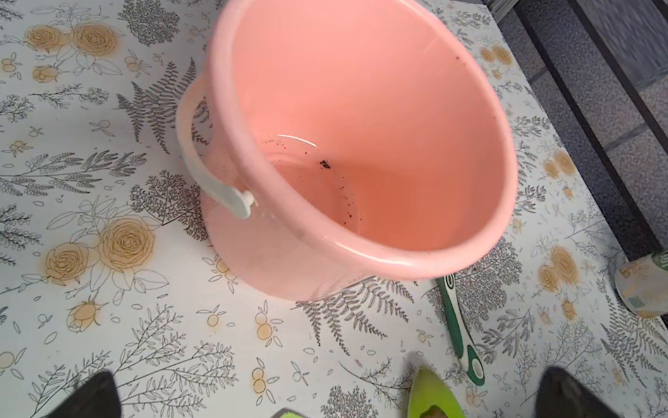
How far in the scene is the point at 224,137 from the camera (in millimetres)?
209

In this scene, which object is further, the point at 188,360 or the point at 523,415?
the point at 523,415

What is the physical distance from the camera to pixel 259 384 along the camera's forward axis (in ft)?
1.140

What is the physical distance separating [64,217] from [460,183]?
301 millimetres

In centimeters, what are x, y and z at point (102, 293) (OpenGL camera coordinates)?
(-17.1, -5.5, -32.0)

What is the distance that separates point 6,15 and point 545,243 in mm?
634

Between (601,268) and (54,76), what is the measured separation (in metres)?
0.676

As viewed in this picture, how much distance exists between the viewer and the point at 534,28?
761 millimetres

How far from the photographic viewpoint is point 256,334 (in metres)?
0.359

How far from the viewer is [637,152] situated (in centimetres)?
65.9

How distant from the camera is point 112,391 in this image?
100 millimetres

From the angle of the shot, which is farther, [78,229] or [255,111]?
[255,111]

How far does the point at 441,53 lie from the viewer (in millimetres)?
323

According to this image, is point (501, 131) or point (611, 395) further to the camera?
point (611, 395)

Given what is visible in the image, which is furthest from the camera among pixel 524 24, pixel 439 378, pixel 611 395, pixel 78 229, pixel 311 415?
pixel 524 24

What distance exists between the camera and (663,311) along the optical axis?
0.547m

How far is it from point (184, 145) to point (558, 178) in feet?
1.880

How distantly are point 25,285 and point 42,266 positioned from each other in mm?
15

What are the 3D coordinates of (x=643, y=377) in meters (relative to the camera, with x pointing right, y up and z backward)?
(0.367, -0.181, -0.548)

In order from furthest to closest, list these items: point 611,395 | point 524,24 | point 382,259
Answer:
point 524,24
point 611,395
point 382,259

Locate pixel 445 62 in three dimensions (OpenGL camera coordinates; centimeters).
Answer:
(8.7, 10.8, -32.5)

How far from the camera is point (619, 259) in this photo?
62.3cm

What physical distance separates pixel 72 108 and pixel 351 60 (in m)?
0.243
